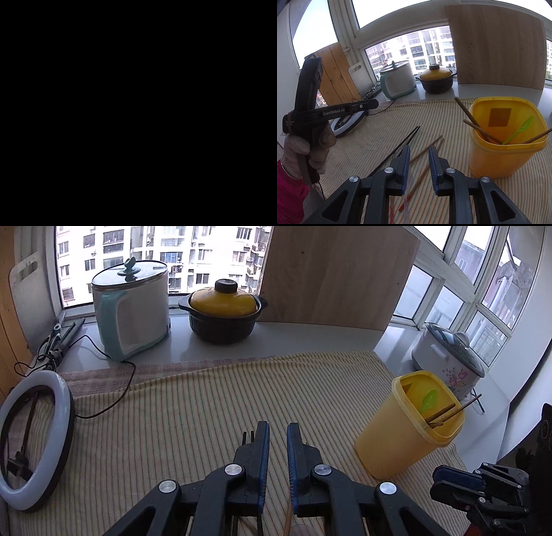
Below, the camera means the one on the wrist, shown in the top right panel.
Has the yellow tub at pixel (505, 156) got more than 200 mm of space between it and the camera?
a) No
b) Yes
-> a)
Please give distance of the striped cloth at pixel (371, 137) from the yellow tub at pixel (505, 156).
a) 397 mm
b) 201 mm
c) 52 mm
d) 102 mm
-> a)
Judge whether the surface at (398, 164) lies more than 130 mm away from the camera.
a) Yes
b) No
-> b)
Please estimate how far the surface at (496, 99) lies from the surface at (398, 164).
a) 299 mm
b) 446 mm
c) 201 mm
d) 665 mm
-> c)
